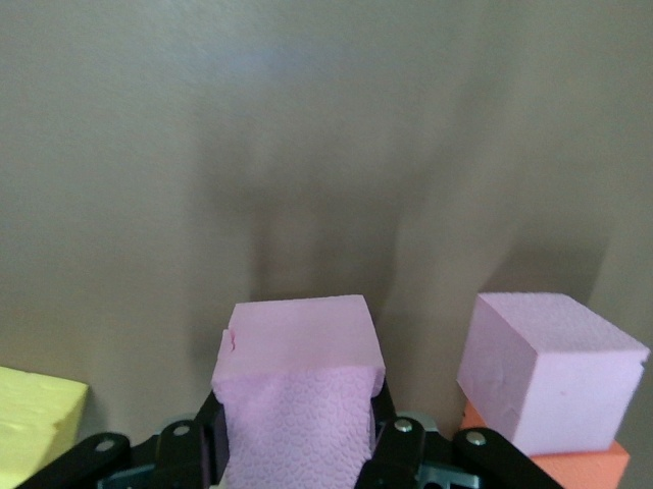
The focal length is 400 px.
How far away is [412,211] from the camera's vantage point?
208 millimetres

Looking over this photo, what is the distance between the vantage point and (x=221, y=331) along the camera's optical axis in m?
0.22

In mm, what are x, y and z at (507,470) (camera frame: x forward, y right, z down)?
(94, 43, 54)

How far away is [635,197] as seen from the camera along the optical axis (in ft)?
0.74

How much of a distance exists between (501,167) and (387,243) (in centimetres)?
7.2

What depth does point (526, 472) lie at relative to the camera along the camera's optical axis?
9.3cm

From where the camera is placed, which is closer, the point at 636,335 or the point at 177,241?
the point at 177,241

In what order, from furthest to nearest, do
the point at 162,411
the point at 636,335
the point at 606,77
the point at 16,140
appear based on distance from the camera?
the point at 636,335 > the point at 162,411 > the point at 606,77 > the point at 16,140

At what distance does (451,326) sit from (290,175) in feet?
0.43

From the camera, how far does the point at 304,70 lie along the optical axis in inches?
7.01

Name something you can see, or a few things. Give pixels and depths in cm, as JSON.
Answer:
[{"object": "pink block", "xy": [299, 380], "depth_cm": 12.8}]

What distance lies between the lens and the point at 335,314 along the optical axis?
0.16 metres

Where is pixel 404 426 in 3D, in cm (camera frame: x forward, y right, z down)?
(11.4, 2.2, 5.2)

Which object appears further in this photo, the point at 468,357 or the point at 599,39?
the point at 468,357

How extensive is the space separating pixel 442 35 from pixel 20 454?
0.27 m

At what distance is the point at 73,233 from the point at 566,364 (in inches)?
9.51

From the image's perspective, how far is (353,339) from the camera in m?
0.14

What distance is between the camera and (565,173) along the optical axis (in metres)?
0.21
